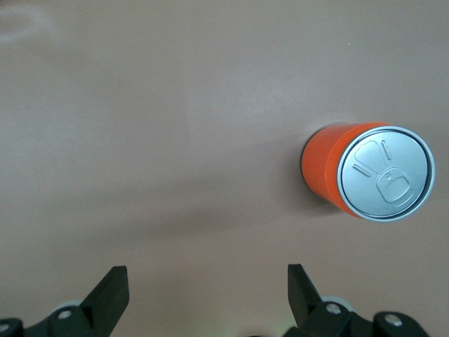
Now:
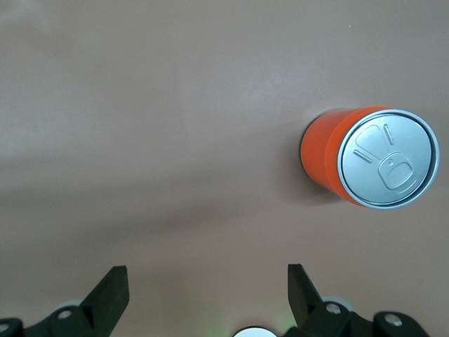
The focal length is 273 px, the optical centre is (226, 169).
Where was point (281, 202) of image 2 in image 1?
[282, 213]
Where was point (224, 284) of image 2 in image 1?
[225, 293]
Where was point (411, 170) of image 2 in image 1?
[408, 185]
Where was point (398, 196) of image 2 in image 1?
[395, 209]
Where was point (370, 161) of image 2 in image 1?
[369, 175]
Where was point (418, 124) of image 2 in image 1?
[414, 140]
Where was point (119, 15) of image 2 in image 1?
[128, 31]
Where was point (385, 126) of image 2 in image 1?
[383, 141]
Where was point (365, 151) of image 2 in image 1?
[363, 165]
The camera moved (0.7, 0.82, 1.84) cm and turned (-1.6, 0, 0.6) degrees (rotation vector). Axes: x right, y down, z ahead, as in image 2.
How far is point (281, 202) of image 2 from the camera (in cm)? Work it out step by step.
Match in image 1: (282, 213)
Lens distortion: small
Without the rotation = (282, 213) rotated by (1.6, 0, -0.6) degrees = (282, 205)
Disparity in y = 205 - 202 = 3 px, too small to triangulate
Estimated depth: about 66.4 cm
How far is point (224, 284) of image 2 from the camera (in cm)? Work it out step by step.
Match in image 1: (225, 293)
Lens distortion: small
Without the rotation = (225, 293) rotated by (1.6, 0, -0.6) degrees = (226, 284)
Disparity in x = 226 - 224 = 2 px, too small to triangulate
Estimated depth: about 70.2 cm
